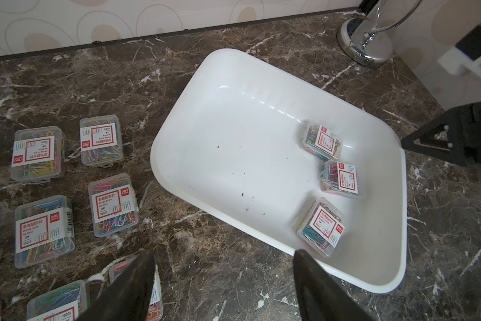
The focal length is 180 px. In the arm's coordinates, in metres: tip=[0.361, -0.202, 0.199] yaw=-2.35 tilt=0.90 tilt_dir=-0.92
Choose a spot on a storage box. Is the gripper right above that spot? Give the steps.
Storage box: pixel (232, 134)
Where the gripper would land: (200, 249)
Error right in the image ≈ 0.048 m
Error up in the image ≈ 0.174 m
Image right, in the arm's axes = (cos(yaw), sin(yaw)) = (cos(-2.35), sin(-2.35)) = (-0.703, -0.711)
Image up, in the arm's axes = (-sin(yaw), cos(yaw)) = (0.711, -0.703)
Move = error right × image right + error up × image up = 0.048 × (-0.703, -0.711) + 0.174 × (0.711, -0.703) = (0.090, -0.156) m
Target = tip + move = (0.361, -0.202) + (0.090, -0.156) = (0.451, -0.358) m
Length of the move = √(0.090² + (-0.156)²) = 0.180 m
Lined up (within 0.02 m)? 0.180 ≥ 0.02, so no
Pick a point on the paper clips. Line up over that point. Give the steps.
Paper clips: pixel (339, 178)
Where the gripper would land: (200, 249)
Error right in the image ≈ 0.223 m
Error up in the image ≈ 0.098 m
Image right, in the arm's axes = (cos(yaw), sin(yaw)) = (cos(-2.35), sin(-2.35)) = (-0.703, -0.711)
Image up, in the arm's axes = (-sin(yaw), cos(yaw)) = (0.711, -0.703)
Move = error right × image right + error up × image up = 0.223 × (-0.703, -0.711) + 0.098 × (0.711, -0.703) = (-0.087, -0.227) m
Target = tip + move = (0.361, -0.202) + (-0.087, -0.227) = (0.274, -0.429) m
Length of the move = √((-0.087)² + (-0.227)²) = 0.243 m
Already lined up (within 0.02 m)? 0.243 ≥ 0.02, so no
